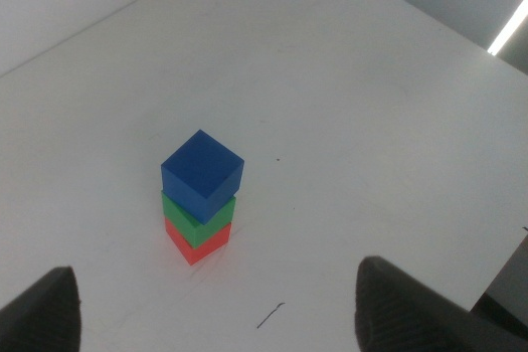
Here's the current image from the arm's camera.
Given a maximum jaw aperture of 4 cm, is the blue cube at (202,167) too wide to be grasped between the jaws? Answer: yes
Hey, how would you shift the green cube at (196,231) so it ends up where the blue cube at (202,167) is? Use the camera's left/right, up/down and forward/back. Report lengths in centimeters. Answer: right by 0.6 cm; up by 5.7 cm; back by 3.5 cm
